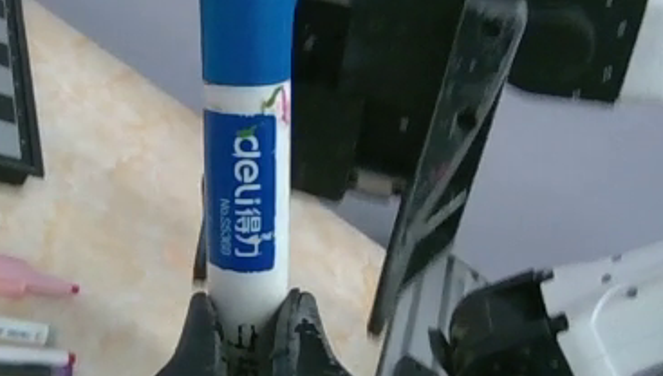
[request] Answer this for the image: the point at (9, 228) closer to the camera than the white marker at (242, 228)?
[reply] no
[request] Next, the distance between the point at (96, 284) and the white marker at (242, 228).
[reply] 0.394 m
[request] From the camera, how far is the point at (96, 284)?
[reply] 0.496 m
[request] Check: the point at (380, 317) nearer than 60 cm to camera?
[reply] yes
